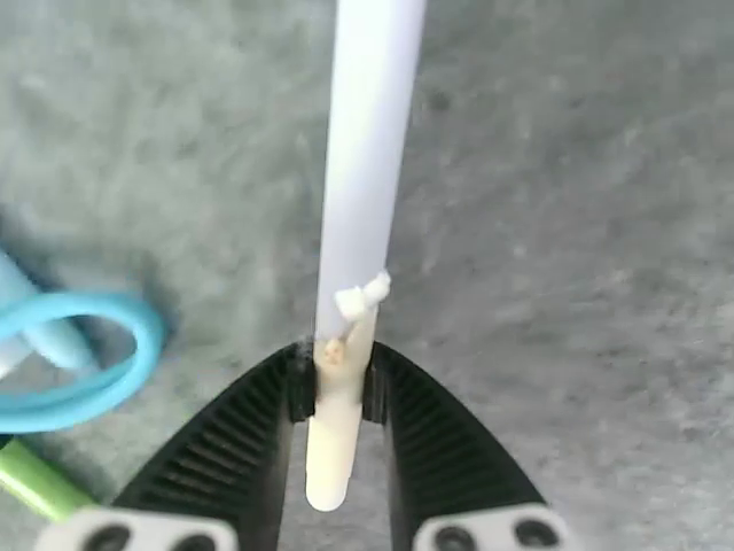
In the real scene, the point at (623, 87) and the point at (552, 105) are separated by 16 millimetres, point to point.
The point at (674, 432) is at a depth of 159 millimetres.
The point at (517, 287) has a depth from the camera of 140 millimetres.
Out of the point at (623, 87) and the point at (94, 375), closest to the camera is the point at (623, 87).
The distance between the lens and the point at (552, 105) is 121 millimetres.
